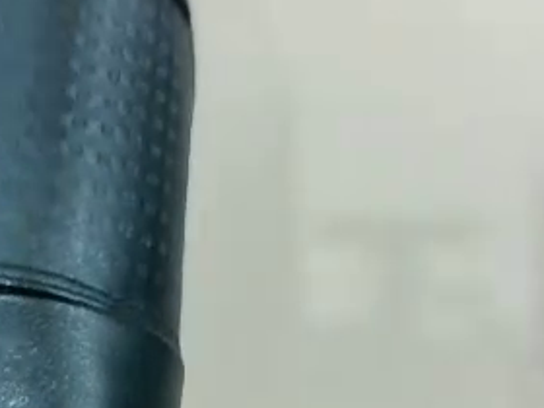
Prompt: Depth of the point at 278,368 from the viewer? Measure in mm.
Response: Approximately 373 millimeters

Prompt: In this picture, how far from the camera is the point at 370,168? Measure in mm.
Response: Approximately 384 millimeters

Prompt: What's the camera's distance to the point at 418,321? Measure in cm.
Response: Approximately 37.9 centimeters

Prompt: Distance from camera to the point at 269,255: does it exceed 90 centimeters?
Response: No

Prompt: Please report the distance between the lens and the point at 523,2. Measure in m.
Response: Approximately 0.396 meters

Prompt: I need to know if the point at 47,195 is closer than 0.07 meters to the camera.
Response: No

